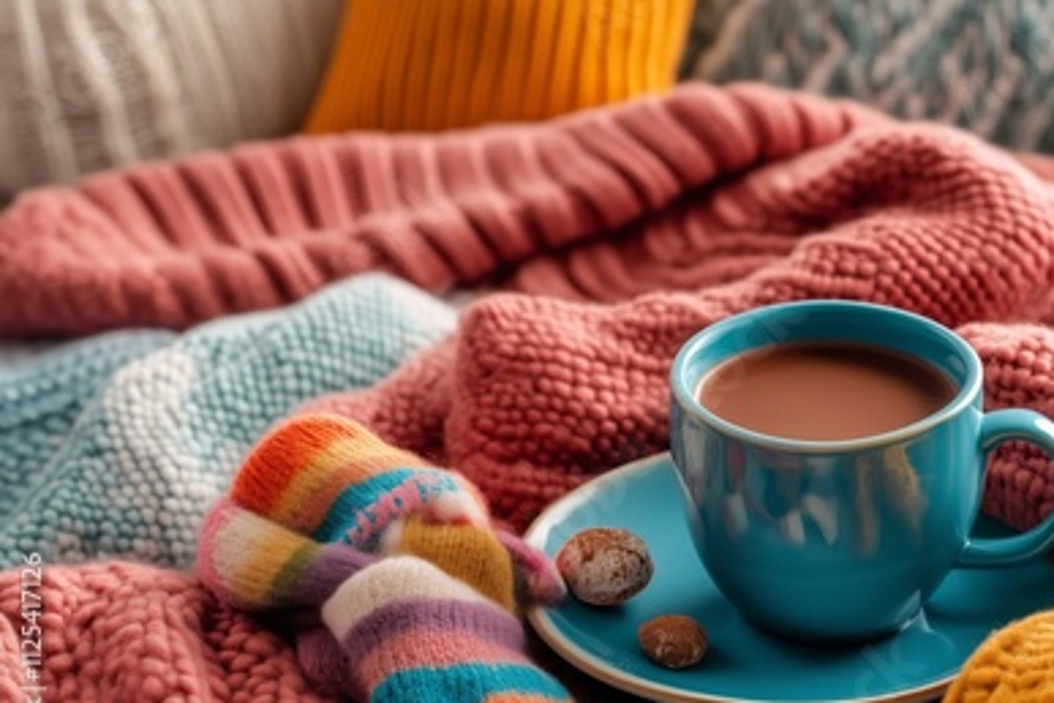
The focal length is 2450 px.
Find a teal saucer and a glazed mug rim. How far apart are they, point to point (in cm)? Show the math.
Teal saucer: at (747, 647), depth ≈ 70.8 cm
Glazed mug rim: at (834, 306), depth ≈ 72.6 cm
Offset across the image ≈ 10.3 cm
Depth offset = 72.6 - 70.8 = 1.8 cm
Distance = √(offset across the image² + depth offset²) = √(10.3² + 1.8²) = 10.5 cm
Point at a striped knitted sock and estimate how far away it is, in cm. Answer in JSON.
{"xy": [401, 606], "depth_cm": 69.3}
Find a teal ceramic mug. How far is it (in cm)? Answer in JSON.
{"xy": [851, 491], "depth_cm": 66.5}
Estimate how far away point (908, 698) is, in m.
0.678
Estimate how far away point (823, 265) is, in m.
0.817
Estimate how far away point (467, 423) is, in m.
0.787
